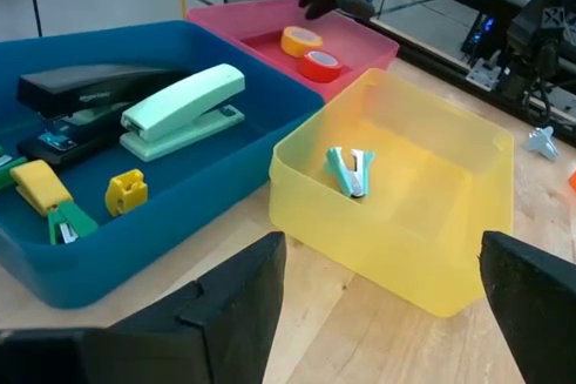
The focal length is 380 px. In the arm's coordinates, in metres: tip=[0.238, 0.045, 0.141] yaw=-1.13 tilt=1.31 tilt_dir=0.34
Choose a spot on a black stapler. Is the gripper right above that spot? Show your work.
Black stapler: pixel (78, 85)
Where the gripper would land: below the picture
Error right in the picture ≈ -0.181 m
Error up in the picture ≈ 0.182 m
Picture right, in the arm's axes = (cos(yaw), sin(yaw)) = (cos(-1.13), sin(-1.13)) = (0.427, -0.904)
Picture up, in the arm's axes = (-sin(yaw), cos(yaw)) = (0.904, 0.427)
Move = error right · picture right + error up · picture up = -0.181 · (0.427, -0.904) + 0.182 · (0.904, 0.427) = (0.087, 0.241) m
Goal = tip + move = (0.238, 0.045) + (0.087, 0.241) = (0.325, 0.286) m
Length of the move = √(0.087² + 0.241²) = 0.256 m
Lined up (within 0.02 m)? 0.256 ≥ 0.02, so no
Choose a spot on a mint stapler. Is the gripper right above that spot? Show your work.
Mint stapler: pixel (185, 107)
Where the gripper would land: below the picture
Error right in the picture ≈ -0.115 m
Error up in the picture ≈ 0.217 m
Picture right, in the arm's axes = (cos(yaw), sin(yaw)) = (cos(-1.13), sin(-1.13)) = (0.427, -0.904)
Picture up, in the arm's axes = (-sin(yaw), cos(yaw)) = (0.904, 0.427)
Move = error right · picture right + error up · picture up = -0.115 · (0.427, -0.904) + 0.217 · (0.904, 0.427) = (0.147, 0.197) m
Goal = tip + move = (0.238, 0.045) + (0.147, 0.197) = (0.385, 0.242) m
Length of the move = √(0.147² + 0.197²) = 0.246 m
Lined up (within 0.02 m)? 0.246 ≥ 0.02, so no
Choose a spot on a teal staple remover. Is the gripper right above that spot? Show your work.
Teal staple remover: pixel (350, 172)
Where the gripper would land: below the picture
Error right in the picture ≈ 0.039 m
Error up in the picture ≈ 0.217 m
Picture right, in the arm's axes = (cos(yaw), sin(yaw)) = (cos(-1.13), sin(-1.13)) = (0.427, -0.904)
Picture up, in the arm's axes = (-sin(yaw), cos(yaw)) = (0.904, 0.427)
Move = error right · picture right + error up · picture up = 0.039 · (0.427, -0.904) + 0.217 · (0.904, 0.427) = (0.213, 0.057) m
Goal = tip + move = (0.238, 0.045) + (0.213, 0.057) = (0.451, 0.102) m
Length of the move = √(0.213² + 0.057²) = 0.220 m
Lined up (within 0.02 m)? 0.220 ≥ 0.02, so no
